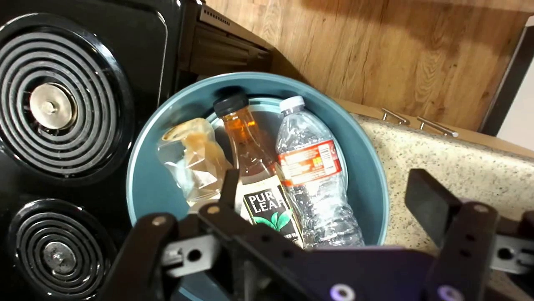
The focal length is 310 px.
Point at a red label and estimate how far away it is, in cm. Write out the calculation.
Location: (310, 163)
Opposite edges: (283, 171), (337, 155)
Span in the image = √((337 − 283)² + (171 − 155)²) = 56 px
Real span ≈ 5.9 cm
Depth = focal length × real span ÷ span in the image = 310 × 5.9 ÷ 56 = 32.7 cm
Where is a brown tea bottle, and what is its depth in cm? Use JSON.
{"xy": [268, 203], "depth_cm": 36.1}
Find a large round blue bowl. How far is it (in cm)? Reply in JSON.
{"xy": [154, 195], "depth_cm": 37.9}
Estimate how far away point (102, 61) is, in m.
0.396
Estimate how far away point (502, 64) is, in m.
1.130
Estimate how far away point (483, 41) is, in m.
1.116
